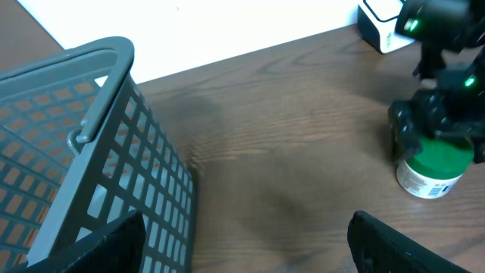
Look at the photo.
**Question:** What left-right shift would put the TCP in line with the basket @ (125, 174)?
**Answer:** Left 12.0cm

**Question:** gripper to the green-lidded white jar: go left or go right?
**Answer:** Right

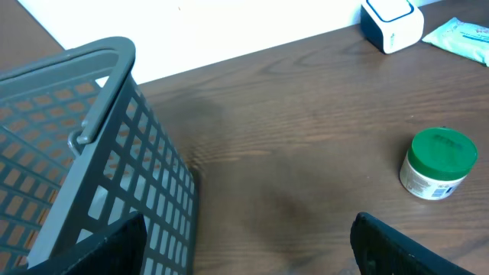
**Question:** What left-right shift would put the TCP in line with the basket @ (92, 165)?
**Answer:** Left 11.3cm

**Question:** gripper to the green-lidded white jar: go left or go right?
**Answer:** Right

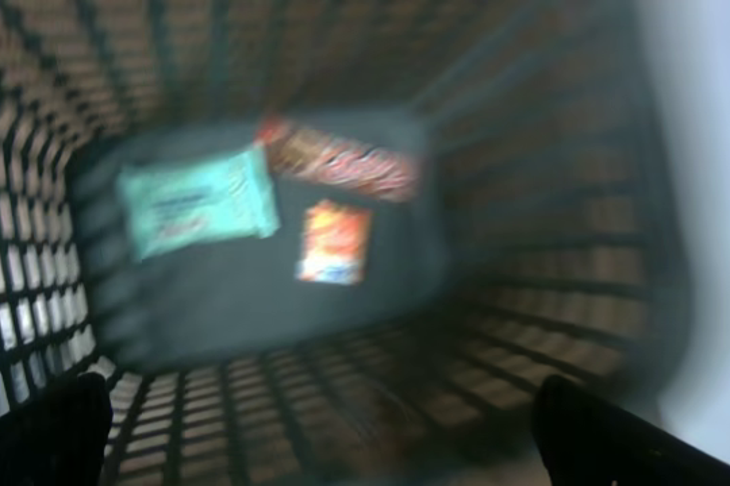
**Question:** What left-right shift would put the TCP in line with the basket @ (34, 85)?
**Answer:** Left 18.4cm

